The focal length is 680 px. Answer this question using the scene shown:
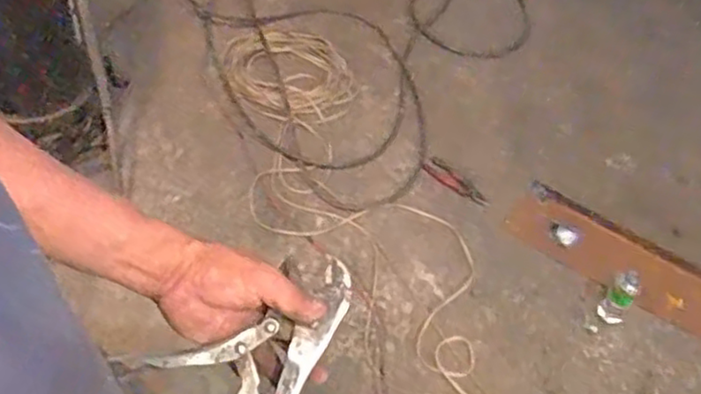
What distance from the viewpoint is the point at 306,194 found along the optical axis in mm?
1728

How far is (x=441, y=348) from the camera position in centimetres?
149.6

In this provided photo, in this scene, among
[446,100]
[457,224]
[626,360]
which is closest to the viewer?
[626,360]

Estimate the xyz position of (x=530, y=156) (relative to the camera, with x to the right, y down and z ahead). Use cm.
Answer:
(52.6, -11.8, 200.1)

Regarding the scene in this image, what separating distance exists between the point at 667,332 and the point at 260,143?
109.5 cm

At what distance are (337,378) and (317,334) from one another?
937mm

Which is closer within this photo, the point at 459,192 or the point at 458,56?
the point at 459,192

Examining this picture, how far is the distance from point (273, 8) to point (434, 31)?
0.526 metres

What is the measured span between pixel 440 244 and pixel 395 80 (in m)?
0.568

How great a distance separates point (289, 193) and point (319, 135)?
0.208m

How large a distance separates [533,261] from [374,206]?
413mm

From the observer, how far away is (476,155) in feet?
6.392

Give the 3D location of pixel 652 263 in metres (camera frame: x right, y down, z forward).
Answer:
(0.715, 0.158, 1.620)

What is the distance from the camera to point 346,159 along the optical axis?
1817 millimetres

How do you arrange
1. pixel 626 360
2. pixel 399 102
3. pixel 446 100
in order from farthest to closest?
pixel 446 100 > pixel 399 102 > pixel 626 360

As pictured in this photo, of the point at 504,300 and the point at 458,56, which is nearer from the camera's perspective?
the point at 504,300

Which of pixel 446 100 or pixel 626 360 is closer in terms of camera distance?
pixel 626 360

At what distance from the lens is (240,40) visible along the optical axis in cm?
196.9

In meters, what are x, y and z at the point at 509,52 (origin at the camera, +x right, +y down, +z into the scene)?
(0.499, -0.452, 2.141)

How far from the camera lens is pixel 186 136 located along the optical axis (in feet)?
6.274

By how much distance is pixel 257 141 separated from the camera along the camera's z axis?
185.1 centimetres

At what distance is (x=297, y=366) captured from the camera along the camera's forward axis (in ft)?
1.821

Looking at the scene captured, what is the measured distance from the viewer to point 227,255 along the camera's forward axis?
1.726ft
